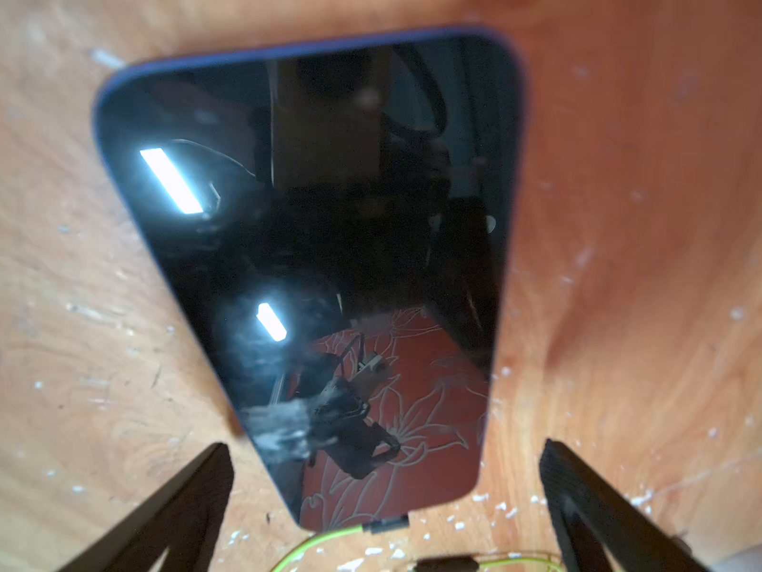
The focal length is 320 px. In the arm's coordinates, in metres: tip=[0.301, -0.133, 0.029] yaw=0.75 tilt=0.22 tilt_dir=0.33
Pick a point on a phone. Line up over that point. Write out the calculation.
Phone: pixel (312, 171)
Where the gripper would land: (378, 437)
Offset right in the picture ~ -0.011 m
Offset up in the picture ~ 0.077 m
Picture right, in the arm's axes = (cos(yaw), sin(yaw)) = (cos(0.75), sin(0.75)) = (0.732, 0.682)
Picture up, in the arm's axes = (-sin(yaw), cos(yaw)) = (-0.682, 0.732)
Move = offset right * picture right + offset up * picture up = -0.011 * (0.732, 0.682) + 0.077 * (-0.682, 0.732) = (-0.061, 0.049) m
Goal = tip + move = (0.301, -0.133) + (-0.061, 0.049) = (0.240, -0.084) m
Distance to move = sqrt((-0.061)**2 + 0.049**2) = 0.078 m
Lined up already (within 0.02 m)? 0.078 >= 0.02, so no
